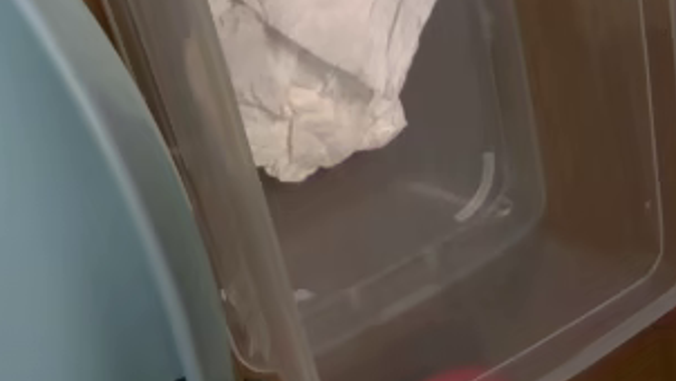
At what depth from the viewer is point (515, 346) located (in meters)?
0.31

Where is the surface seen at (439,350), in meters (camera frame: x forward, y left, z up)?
(0.332, -0.043, -0.070)

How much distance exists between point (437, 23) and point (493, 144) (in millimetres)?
72

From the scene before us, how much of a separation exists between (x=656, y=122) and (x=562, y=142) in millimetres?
61

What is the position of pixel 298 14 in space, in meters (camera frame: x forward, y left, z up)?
(0.288, 0.016, 0.070)

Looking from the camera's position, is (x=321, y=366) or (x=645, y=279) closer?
(x=645, y=279)

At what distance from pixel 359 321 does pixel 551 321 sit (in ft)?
0.30

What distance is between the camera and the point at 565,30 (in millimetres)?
343

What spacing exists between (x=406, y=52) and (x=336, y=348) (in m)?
0.15

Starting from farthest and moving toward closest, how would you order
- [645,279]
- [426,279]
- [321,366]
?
[426,279] > [321,366] > [645,279]

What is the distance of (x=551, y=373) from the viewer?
300 mm

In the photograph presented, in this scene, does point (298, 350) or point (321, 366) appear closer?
point (298, 350)

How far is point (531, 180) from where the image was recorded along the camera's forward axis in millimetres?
399

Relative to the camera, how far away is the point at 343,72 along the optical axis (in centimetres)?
30.8

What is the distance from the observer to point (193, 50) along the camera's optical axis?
284 millimetres

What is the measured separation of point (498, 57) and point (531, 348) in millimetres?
148

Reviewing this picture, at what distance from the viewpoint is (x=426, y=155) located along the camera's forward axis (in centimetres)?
37.2

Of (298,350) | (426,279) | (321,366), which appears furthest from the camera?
(426,279)

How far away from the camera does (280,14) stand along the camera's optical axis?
286 mm

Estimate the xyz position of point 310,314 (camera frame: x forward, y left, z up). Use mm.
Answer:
(359, 15, -60)

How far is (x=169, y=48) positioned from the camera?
285 mm

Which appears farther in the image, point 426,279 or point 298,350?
point 426,279

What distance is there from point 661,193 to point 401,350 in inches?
5.10
